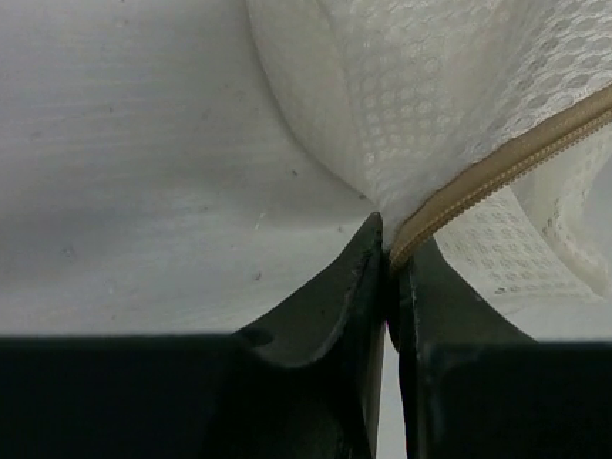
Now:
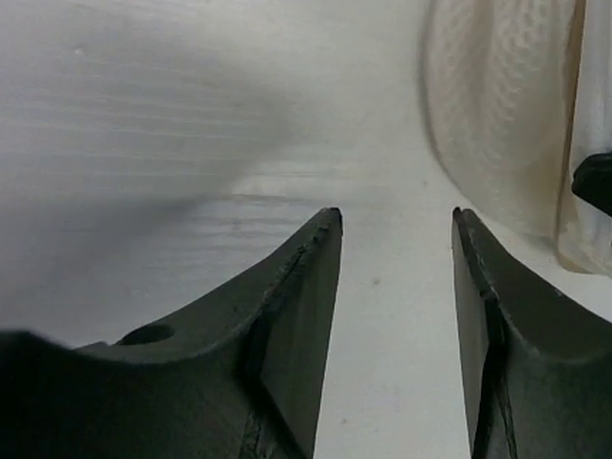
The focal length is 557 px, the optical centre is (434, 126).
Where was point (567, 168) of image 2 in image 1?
moved
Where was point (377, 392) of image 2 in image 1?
hidden
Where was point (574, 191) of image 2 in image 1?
moved
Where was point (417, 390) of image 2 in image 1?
hidden
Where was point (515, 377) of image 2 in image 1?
on the gripper
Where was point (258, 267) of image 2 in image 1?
on the gripper
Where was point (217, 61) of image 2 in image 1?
out of view
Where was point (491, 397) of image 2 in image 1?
on the gripper
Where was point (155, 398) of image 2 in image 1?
on the gripper
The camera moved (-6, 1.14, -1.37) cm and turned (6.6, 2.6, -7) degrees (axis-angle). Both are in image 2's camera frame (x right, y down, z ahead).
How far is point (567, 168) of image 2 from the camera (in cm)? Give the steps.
In image 1: it moved, so can't triangulate
Depth by eye ≈ 18.3 cm
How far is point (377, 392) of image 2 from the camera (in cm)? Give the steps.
In image 1: hidden, so can't triangulate
Depth by eye ≈ 21.5 cm
